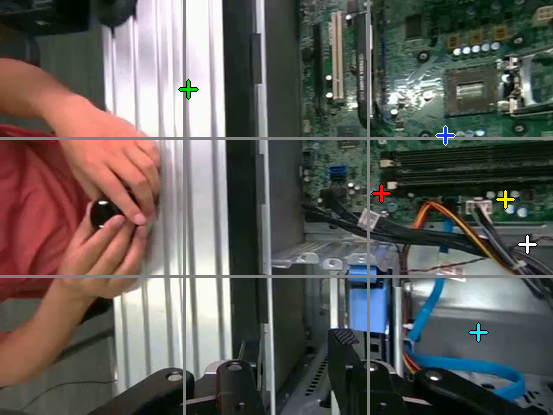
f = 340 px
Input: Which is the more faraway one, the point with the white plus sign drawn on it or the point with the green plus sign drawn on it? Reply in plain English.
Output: Looks like the point with the green plus sign drawn on it.
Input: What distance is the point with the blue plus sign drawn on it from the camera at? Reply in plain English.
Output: Estimated at 318 millimetres.
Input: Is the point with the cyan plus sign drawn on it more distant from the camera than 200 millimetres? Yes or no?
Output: yes
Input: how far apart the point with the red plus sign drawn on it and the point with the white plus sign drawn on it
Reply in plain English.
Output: Around 134 millimetres.
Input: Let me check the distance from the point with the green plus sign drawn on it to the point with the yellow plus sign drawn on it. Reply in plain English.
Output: About 333 millimetres, straight-line.
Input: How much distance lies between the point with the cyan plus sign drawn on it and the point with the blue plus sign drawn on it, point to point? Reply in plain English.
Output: Looks like 193 millimetres.
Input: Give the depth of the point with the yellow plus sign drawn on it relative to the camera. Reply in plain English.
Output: It's 306 millimetres away.
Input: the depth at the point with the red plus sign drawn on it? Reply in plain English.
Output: 334 millimetres or so.
